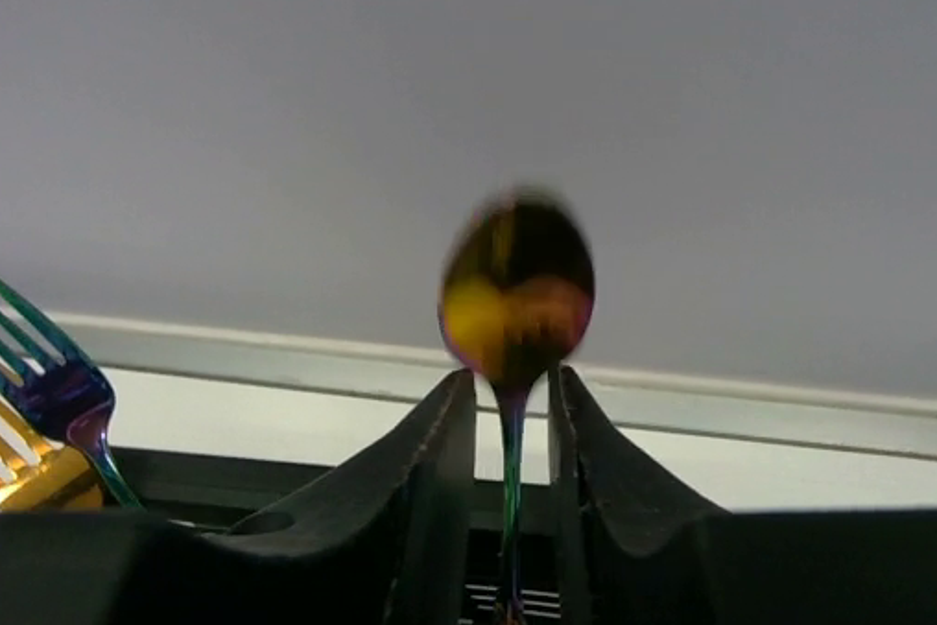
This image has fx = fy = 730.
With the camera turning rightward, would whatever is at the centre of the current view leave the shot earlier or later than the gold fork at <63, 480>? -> Later
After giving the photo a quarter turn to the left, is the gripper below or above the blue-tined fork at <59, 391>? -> Above
